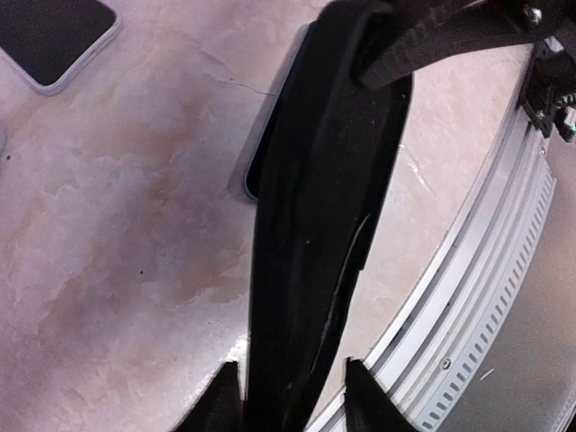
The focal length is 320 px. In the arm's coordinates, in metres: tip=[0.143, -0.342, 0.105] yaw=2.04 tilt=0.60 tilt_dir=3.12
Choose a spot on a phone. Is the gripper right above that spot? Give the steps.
Phone: pixel (50, 38)
Going straight down, the gripper lands at: (241, 310)
Offset right in the picture ≈ -0.136 m
Offset up in the picture ≈ 0.174 m
Picture right, in the arm's axes = (cos(yaw), sin(yaw)) = (cos(2.04), sin(2.04)) = (-0.452, 0.892)
Picture up, in the arm's axes = (-sin(yaw), cos(yaw)) = (-0.892, -0.452)
Move = offset right * picture right + offset up * picture up = -0.136 * (-0.452, 0.892) + 0.174 * (-0.892, -0.452) = (-0.094, -0.200) m
Target = tip + move = (0.143, -0.342) + (-0.094, -0.200) = (0.049, -0.542) m
Distance to move = sqrt((-0.094)^2 + (-0.200)^2) = 0.221 m
Lined up (within 0.02 m)? 0.221 >= 0.02, so no
